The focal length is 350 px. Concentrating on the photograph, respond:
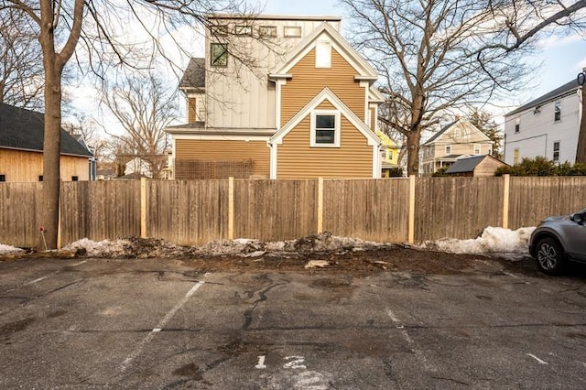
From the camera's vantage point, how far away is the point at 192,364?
11.1 ft

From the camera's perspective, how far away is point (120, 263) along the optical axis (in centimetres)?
788

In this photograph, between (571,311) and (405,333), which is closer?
(405,333)

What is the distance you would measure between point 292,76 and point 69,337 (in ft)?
48.0

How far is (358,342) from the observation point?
12.8 feet

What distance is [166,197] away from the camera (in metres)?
9.55

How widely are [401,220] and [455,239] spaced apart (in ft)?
5.17

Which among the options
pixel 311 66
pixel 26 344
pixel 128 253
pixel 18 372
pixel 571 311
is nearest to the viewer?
pixel 18 372

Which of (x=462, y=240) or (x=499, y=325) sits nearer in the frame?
(x=499, y=325)

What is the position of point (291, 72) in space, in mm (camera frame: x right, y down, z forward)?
(-65, -5753, 16500)

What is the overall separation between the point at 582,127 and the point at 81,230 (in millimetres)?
16879

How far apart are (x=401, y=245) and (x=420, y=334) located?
5.53 m

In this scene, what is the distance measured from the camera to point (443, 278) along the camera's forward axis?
6758 millimetres

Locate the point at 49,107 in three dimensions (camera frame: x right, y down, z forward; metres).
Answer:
(-5.89, -2.12, 8.50)

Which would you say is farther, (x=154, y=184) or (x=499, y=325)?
(x=154, y=184)

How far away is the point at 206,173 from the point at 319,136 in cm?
583

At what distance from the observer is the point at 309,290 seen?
589 centimetres

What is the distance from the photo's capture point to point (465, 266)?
763 cm

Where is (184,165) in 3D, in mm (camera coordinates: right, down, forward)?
(-5242, -1438, 16938)

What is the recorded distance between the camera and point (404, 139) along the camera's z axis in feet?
153

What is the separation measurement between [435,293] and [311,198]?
4.62 metres

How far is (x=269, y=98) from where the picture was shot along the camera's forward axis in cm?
1817

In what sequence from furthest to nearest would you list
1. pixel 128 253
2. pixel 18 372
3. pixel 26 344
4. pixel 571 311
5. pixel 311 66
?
pixel 311 66 > pixel 128 253 > pixel 571 311 > pixel 26 344 > pixel 18 372
